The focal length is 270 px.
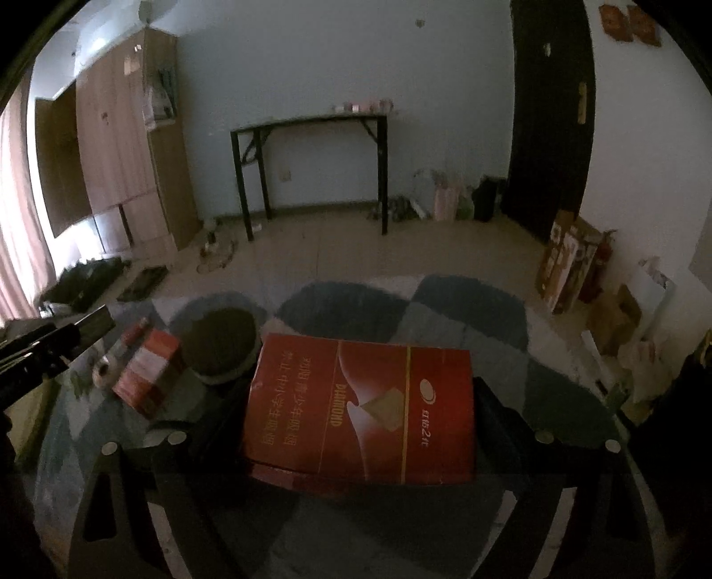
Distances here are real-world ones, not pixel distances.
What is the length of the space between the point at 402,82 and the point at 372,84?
0.205m

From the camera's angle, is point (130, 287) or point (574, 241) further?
point (130, 287)

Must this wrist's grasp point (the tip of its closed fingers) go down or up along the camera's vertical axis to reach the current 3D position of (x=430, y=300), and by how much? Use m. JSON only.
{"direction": "up", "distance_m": 0.045}

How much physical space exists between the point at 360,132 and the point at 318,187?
50.1cm

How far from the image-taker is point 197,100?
1289mm

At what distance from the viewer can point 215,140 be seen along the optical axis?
1.529 m

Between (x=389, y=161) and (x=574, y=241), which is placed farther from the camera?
(x=389, y=161)

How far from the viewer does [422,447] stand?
0.265 ft

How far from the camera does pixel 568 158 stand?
1139 millimetres

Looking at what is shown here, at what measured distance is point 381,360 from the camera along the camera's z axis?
0.326 ft

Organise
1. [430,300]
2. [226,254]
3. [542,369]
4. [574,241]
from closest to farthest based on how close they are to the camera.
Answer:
1. [542,369]
2. [430,300]
3. [574,241]
4. [226,254]

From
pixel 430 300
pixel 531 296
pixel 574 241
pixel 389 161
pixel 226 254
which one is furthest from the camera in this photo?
pixel 389 161

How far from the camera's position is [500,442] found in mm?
73

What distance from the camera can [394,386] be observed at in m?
0.094

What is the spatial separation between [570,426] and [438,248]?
146.1cm

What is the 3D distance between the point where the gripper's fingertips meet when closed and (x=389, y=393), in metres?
0.039

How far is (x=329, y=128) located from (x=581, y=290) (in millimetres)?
1815

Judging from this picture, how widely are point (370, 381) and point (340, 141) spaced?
77.11 inches

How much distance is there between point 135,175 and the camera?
48.24 inches

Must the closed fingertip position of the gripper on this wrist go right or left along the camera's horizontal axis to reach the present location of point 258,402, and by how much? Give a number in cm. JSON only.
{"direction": "left", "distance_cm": 3.5}

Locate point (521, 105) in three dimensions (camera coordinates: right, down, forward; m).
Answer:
(1.208, -1.492, 1.382)

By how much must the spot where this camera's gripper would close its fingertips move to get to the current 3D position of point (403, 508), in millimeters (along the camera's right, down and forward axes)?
(29, 92, 16)

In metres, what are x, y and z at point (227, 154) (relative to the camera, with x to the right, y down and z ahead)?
(-0.918, -1.093, 1.618)

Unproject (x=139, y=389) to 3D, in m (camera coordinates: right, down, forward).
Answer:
(-0.200, 0.074, 0.192)

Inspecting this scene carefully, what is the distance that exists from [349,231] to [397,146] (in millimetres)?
730

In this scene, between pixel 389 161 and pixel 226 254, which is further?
pixel 389 161

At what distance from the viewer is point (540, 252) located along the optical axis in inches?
60.14
